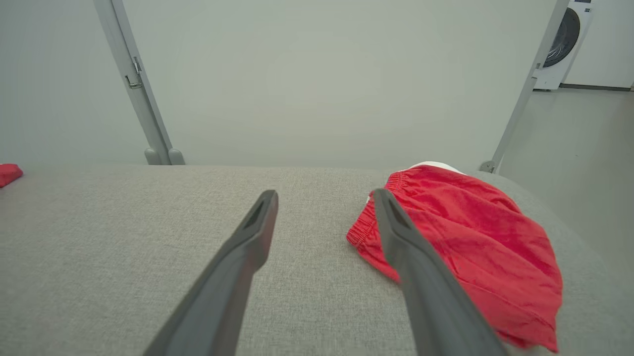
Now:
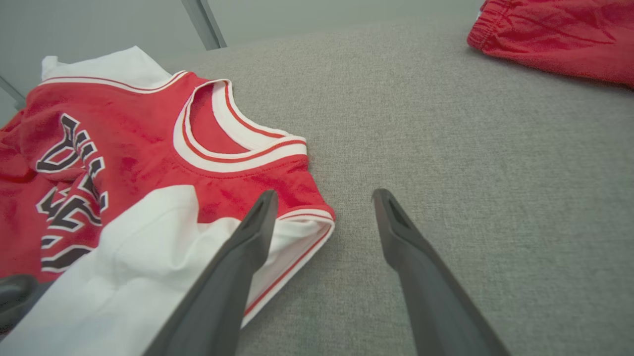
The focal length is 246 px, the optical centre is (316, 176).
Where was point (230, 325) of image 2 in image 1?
on the gripper
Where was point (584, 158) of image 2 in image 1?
out of view
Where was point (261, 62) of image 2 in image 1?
[166, 212]
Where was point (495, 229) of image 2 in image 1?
out of view
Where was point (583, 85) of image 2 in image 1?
hidden
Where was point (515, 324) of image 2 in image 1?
out of view
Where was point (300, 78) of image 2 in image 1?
[190, 252]
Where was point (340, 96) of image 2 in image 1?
hidden
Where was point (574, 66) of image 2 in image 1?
hidden
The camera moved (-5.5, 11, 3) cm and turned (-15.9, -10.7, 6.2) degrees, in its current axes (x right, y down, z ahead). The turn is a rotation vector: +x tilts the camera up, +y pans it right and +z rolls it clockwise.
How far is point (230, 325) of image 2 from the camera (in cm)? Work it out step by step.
Match in image 1: it moves with the camera, so can't triangulate
Estimated depth ≈ 6.4 cm
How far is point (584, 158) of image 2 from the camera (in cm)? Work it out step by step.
Match in image 1: out of view, so can't triangulate
Estimated depth ≈ 13.6 cm
